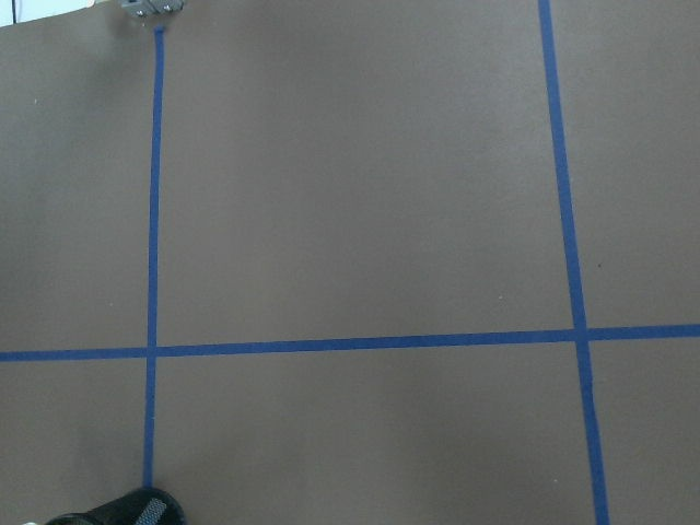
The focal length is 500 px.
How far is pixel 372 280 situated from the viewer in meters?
0.460

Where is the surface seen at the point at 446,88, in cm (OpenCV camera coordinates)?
(9.1, -16.3, 47.7)

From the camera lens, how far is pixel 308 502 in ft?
1.439

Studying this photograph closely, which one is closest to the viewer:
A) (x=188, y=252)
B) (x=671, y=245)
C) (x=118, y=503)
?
(x=671, y=245)

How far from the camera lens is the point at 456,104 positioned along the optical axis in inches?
18.58

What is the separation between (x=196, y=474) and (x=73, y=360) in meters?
0.176

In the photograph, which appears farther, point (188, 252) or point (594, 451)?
point (188, 252)

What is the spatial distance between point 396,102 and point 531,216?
0.547 ft

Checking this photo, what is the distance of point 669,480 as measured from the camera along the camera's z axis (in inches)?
15.07

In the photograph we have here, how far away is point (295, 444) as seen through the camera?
45.0 cm

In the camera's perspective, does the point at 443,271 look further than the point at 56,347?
No

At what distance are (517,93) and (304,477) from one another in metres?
0.395

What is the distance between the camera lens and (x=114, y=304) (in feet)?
1.689

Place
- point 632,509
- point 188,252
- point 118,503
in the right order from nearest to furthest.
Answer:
point 632,509
point 118,503
point 188,252

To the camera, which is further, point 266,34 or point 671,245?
point 266,34

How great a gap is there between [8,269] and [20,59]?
257mm

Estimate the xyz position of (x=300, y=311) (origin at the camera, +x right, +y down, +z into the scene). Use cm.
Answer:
(-4.7, 4.7, 47.0)

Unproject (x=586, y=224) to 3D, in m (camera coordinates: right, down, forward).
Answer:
(0.201, -0.031, 0.428)

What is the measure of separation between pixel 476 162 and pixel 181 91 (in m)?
0.322

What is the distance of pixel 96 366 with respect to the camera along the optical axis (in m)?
0.507

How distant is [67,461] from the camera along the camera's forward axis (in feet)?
1.626

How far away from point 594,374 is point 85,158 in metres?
0.550

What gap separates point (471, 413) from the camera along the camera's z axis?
0.422m
